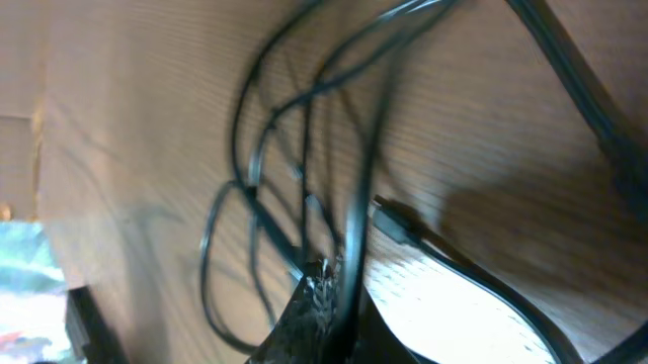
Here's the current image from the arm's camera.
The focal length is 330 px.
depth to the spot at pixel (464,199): 115 mm
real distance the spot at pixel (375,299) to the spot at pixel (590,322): 72 mm
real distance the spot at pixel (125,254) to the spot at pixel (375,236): 301 mm
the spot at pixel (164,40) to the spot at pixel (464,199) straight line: 268 mm
